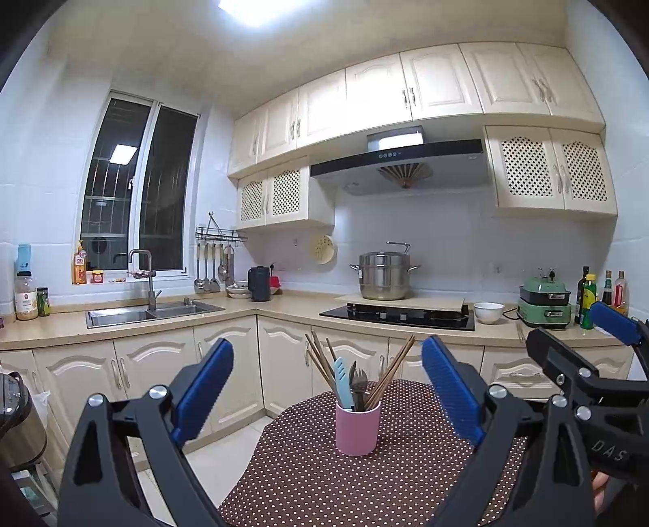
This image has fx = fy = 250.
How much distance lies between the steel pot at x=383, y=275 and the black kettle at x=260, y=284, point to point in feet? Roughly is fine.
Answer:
I get 3 ft.
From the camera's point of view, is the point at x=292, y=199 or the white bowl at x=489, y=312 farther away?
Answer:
The point at x=292, y=199.
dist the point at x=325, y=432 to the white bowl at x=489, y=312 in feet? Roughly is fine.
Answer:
About 3 ft, straight-line.
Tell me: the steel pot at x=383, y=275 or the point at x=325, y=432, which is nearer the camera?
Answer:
The point at x=325, y=432, I think.
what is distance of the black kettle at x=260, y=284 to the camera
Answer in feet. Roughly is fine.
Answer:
That's 5 ft.
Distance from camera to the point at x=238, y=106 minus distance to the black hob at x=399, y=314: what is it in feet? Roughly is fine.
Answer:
The gap is 2 ft.
